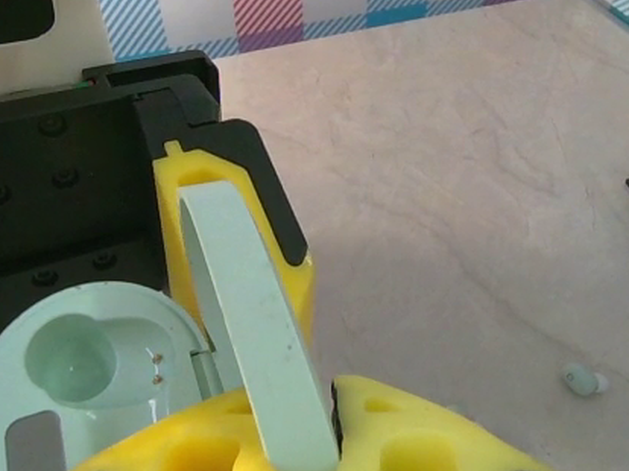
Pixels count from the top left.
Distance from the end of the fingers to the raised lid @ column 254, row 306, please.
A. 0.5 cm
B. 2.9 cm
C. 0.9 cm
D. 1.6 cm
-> B.
